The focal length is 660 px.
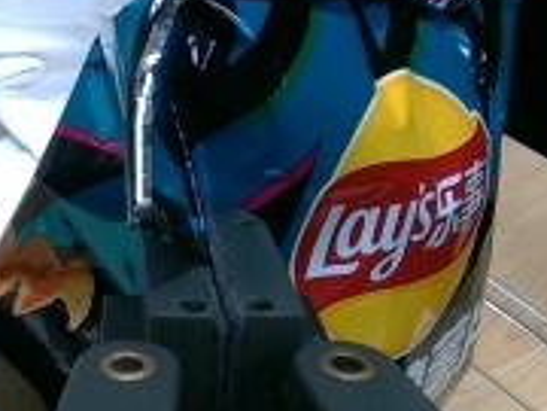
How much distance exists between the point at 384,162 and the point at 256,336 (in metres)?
0.07

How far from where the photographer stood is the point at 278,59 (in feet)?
0.40

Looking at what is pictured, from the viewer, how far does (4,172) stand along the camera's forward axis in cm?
35.1

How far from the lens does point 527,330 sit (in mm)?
398

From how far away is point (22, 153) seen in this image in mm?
368

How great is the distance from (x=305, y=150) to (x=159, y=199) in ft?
0.12

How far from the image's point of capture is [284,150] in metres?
0.13

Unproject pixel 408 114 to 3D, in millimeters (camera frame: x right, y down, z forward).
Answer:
(26, -18, 140)

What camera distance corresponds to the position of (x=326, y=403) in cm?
6.8

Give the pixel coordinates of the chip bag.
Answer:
(399,162)

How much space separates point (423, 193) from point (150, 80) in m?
0.07

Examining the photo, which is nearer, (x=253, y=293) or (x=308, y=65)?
(x=253, y=293)

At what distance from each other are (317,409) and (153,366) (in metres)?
0.02

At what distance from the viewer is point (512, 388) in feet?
1.17

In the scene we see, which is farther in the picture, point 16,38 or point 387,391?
point 16,38

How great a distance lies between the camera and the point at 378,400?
6.9 centimetres

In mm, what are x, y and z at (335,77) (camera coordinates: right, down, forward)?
(11, -24, 128)

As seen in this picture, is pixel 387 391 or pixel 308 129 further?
pixel 308 129
